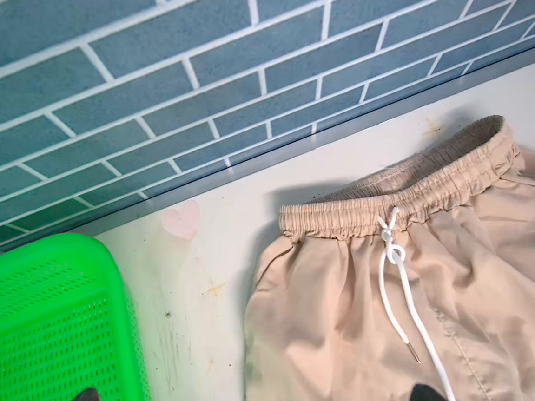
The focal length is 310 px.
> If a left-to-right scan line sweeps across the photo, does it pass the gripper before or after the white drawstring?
before
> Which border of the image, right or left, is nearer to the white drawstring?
right
